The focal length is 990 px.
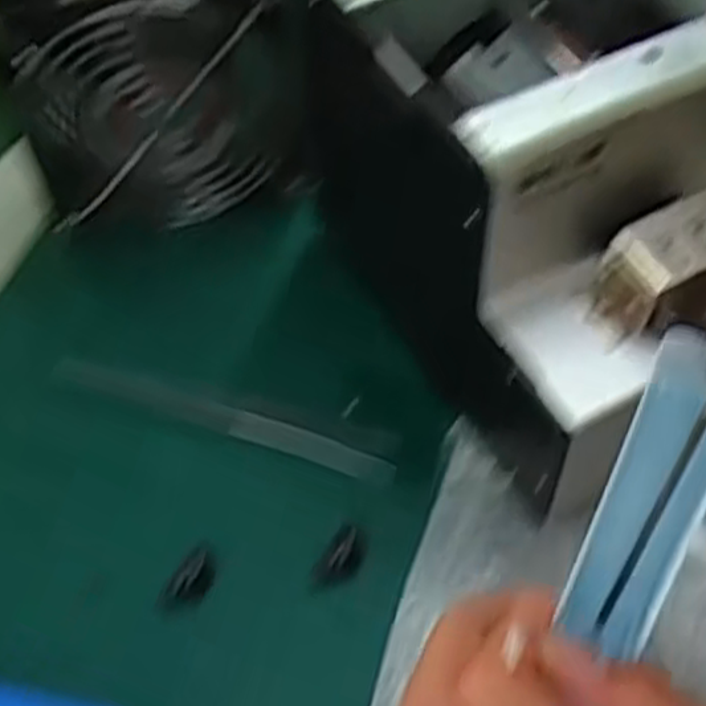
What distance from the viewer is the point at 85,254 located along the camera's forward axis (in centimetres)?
46.8

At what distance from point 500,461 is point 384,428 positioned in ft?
0.157

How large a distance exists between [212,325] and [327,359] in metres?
0.058

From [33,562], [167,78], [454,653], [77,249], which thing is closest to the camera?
[454,653]

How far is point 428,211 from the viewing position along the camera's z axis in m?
0.444

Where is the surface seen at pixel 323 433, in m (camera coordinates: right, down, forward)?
(-0.011, 0.032, 0.398)

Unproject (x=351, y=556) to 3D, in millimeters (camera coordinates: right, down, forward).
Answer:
(0, 75, 365)

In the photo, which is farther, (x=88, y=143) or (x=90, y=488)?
(x=88, y=143)

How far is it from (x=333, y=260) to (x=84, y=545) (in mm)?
174

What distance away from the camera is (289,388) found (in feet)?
1.613

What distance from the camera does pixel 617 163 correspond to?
1.069ft

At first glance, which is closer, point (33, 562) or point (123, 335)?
point (33, 562)

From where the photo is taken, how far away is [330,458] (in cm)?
38.9

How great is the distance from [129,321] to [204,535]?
0.469 ft

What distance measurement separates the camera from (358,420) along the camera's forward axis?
15.86 inches

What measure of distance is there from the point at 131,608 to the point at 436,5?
0.238 meters

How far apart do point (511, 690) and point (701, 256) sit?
0.152 meters

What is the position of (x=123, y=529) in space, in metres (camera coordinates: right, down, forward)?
(-0.086, 0.067, 0.380)

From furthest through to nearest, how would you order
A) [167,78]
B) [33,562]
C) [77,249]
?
[77,249], [167,78], [33,562]

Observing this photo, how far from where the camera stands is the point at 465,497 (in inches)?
14.87

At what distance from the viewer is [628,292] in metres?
0.324

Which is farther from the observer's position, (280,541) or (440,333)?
(440,333)

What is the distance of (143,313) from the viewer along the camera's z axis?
48.3 cm
